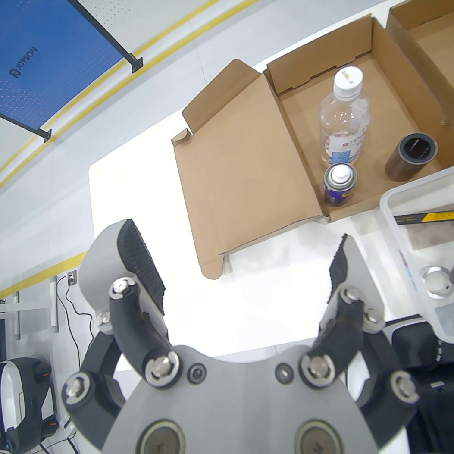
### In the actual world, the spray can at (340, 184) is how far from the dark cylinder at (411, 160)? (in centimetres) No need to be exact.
I'd say 11 cm.

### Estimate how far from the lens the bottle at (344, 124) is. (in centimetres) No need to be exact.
About 26 cm.

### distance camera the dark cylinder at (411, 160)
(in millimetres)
It's roughly 283 mm from the lens.

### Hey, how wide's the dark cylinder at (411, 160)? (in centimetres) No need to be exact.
The dark cylinder at (411, 160): about 5 cm.

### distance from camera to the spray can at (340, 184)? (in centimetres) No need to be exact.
28 cm, roughly.

